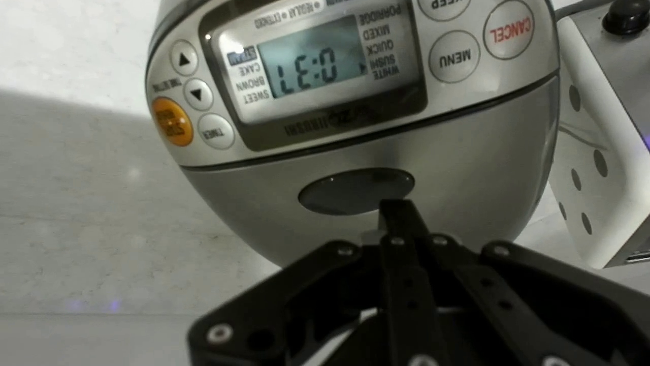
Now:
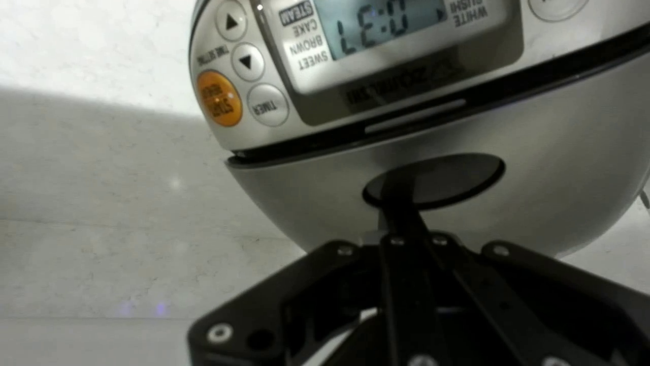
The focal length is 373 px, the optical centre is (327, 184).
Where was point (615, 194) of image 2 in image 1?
[512, 215]
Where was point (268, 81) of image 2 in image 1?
[217, 112]
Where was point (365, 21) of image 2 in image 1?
[302, 68]
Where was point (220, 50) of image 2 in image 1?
[173, 81]
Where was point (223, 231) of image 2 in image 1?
[181, 227]
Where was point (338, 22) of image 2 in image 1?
[278, 67]
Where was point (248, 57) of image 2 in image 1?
[198, 90]
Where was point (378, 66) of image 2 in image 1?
[310, 106]
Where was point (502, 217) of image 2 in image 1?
hidden
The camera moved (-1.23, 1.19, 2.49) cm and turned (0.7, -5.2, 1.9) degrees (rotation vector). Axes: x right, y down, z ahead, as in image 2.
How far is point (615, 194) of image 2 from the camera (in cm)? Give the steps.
Same point in image 1: (512, 215)
Lens distortion: small
With the camera's turn undone = (512, 215) rotated by (-0.7, 5.2, -1.9) degrees = (558, 214)
Disparity in x = 558 − 615 = -57 px
Pixels from centre = 558 − 327 = 231 px
Depth = (focal length × move right − pixels from centre × move ahead) ÷ disparity = (373 × (-1.23) − 231 × 2.49) ÷ (-57) = (-458.79 − 575.19) ÷ (-57) = -1033.98 ÷ (-57) = 18.1 cm
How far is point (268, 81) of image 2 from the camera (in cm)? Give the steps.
Same point in image 1: (217, 112)
Lens distortion: small
With the camera's turn undone = (217, 112) rotated by (-0.7, 5.2, -1.9) degrees = (251, 121)
Disparity in y = 121 − 81 = 40 px
Pixels from centre = 121 − 184 = -63 px
Depth = (focal length × move down − pixels from centre × move ahead) ÷ disparity = (373 × 1.19 − (-63) × 2.49) ÷ 40 = (443.87 − (-156.87)) ÷ 40 = 600.74 ÷ 40 = 15.0 cm
